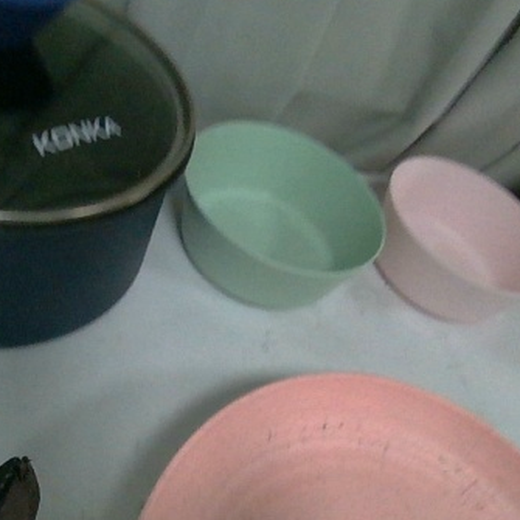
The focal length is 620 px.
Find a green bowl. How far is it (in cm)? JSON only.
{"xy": [283, 222], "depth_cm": 39.7}
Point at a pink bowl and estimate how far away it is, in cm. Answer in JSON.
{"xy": [466, 253], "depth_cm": 44.7}
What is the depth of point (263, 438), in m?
0.274
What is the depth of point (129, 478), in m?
0.259
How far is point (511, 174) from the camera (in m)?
0.480
